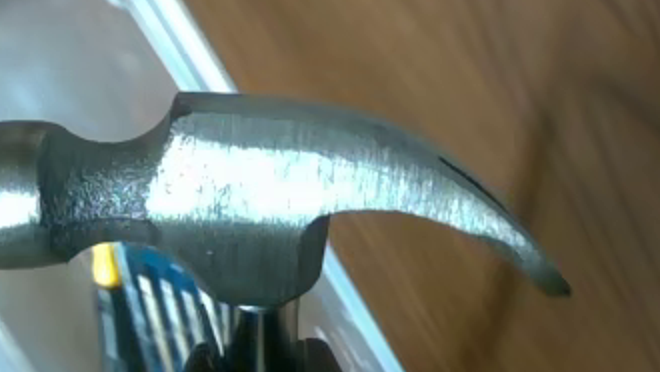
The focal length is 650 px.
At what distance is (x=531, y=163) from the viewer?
40.6 cm

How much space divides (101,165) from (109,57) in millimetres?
292

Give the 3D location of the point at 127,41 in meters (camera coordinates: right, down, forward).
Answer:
(-0.114, -0.081, 0.350)

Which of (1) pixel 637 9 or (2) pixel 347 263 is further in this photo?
(1) pixel 637 9

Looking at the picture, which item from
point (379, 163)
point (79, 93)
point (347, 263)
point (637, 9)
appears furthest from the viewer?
point (637, 9)

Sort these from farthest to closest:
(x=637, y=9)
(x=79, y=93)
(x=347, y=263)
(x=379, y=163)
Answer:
(x=637, y=9) → (x=347, y=263) → (x=79, y=93) → (x=379, y=163)

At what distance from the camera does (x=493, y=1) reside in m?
0.39

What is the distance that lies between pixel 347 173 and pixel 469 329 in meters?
0.34

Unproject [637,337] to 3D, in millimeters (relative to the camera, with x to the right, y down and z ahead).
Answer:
(187, 92, 428)

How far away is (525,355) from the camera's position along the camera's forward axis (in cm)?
41.4

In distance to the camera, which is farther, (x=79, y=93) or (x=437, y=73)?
(x=437, y=73)

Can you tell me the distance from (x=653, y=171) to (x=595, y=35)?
91 mm

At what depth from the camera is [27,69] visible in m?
0.34

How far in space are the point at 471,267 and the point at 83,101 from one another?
9.70 inches

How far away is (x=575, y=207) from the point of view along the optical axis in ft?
1.36

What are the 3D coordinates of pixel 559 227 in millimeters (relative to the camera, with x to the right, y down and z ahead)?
(136, 24, 412)

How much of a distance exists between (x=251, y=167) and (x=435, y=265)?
12.95 inches

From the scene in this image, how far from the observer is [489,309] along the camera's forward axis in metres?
0.41

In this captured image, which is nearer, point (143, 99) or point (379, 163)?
point (379, 163)

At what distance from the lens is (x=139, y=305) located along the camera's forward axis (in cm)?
34.7

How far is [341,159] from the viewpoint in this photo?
8.1 centimetres

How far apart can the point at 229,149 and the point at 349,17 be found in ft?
1.02

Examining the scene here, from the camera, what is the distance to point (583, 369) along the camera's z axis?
422 millimetres
